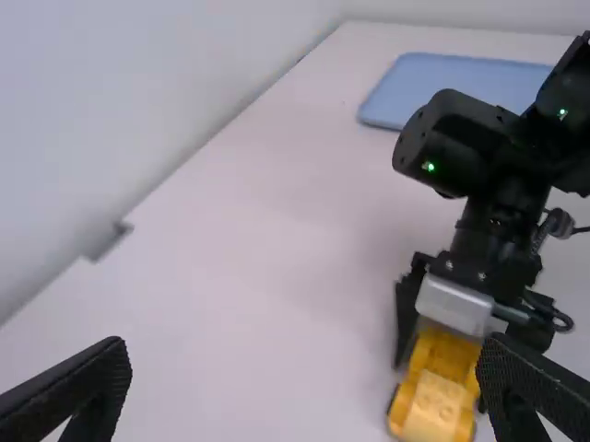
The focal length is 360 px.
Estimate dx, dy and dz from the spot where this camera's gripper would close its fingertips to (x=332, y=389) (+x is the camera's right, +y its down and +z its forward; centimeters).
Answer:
(2.5, 10.8, 21.5)

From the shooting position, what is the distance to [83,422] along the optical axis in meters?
0.081

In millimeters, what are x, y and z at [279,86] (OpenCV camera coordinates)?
(-46, -273, 707)

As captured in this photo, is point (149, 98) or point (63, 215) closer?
point (63, 215)

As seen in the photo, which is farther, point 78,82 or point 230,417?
point 78,82

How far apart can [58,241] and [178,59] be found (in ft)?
0.985

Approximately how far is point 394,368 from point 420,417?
0.065 meters

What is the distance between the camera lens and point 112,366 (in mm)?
87

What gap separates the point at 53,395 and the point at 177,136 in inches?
21.37

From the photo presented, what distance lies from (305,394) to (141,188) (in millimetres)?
380

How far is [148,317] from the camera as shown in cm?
37.6

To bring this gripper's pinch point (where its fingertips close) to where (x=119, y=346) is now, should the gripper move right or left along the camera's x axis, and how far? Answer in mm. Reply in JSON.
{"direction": "left", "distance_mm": 47}

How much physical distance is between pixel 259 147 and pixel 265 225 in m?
0.171

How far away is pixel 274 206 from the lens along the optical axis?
473mm

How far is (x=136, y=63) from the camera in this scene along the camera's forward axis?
46.6cm

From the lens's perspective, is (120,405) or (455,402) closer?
(120,405)

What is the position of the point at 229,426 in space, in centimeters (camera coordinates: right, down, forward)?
(-6.1, 16.8, 29.6)

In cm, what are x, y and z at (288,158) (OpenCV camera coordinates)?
(-2.2, -9.9, 54.2)

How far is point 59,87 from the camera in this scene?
39.2 cm

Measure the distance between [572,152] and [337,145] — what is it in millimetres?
349

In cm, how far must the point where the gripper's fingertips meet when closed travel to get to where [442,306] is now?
15.9

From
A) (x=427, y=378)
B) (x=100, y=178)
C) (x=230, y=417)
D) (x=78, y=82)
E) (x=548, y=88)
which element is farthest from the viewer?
(x=100, y=178)

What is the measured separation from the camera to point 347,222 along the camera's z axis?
44.1cm

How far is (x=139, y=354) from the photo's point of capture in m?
0.348

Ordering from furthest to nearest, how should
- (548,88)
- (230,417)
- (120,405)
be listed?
(230,417)
(548,88)
(120,405)

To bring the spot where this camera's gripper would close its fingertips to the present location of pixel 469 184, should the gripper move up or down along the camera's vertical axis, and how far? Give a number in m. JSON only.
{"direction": "up", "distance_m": 0.062}

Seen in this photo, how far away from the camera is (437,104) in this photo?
25.5 cm
